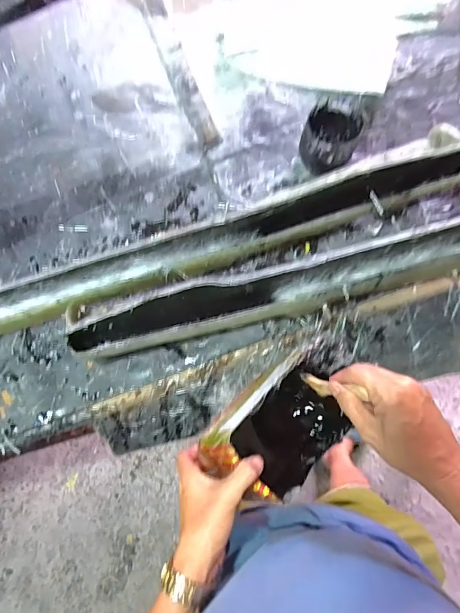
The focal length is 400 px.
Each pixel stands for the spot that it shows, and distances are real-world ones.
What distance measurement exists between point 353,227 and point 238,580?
0.492m

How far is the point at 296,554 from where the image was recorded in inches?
14.66

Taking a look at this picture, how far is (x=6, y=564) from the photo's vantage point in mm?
1187

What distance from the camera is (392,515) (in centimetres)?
65.1

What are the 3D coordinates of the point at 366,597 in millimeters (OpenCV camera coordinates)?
(112, 239, 308)

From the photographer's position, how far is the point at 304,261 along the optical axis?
49.8cm

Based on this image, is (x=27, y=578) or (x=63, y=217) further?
(x=27, y=578)

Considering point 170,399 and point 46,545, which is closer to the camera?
point 170,399

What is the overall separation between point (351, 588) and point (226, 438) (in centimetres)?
16.8

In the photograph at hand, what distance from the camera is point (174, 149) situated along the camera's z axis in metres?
0.653

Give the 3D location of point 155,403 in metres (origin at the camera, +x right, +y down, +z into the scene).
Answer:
(-0.116, 0.152, 0.593)

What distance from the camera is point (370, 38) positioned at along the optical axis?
2.130ft

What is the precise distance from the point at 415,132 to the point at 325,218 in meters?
0.211

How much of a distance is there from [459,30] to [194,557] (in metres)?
0.779

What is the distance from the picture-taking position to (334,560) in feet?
1.169

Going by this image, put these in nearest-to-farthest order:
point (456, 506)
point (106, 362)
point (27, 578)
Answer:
point (456, 506) < point (106, 362) < point (27, 578)

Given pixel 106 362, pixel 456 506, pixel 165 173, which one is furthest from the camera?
pixel 165 173

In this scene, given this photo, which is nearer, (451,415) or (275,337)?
(275,337)

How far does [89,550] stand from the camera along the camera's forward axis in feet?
3.908

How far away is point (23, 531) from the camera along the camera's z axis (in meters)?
1.205

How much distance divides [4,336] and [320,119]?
0.579 m

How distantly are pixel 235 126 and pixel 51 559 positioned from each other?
4.534 feet

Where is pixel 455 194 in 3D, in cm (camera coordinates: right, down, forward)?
(31.9, -15.4, 61.7)
